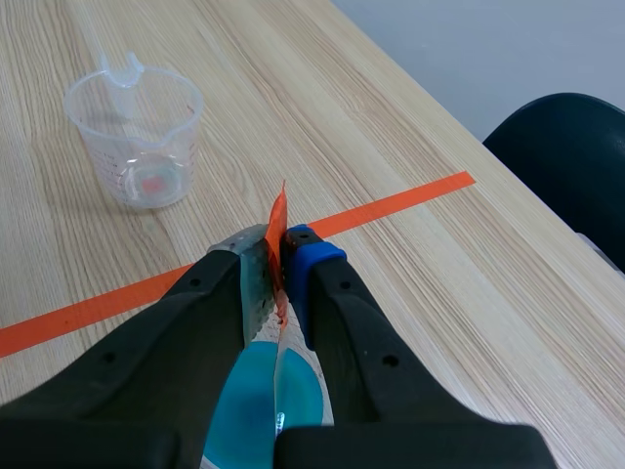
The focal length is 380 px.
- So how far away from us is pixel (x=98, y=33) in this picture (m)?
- 0.462 meters
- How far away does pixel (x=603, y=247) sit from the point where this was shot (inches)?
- 19.5 inches
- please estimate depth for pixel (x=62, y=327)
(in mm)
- 258 millimeters
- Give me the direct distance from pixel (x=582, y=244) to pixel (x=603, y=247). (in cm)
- 11.0 centimeters
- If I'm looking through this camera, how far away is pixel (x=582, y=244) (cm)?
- 41.9 centimeters
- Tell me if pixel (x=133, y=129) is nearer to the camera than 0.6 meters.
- Yes
